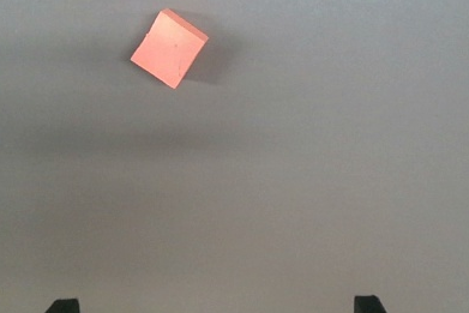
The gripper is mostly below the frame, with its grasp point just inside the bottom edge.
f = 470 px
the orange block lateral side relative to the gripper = Left
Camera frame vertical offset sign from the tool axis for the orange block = Up
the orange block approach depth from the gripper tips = 36.0 cm
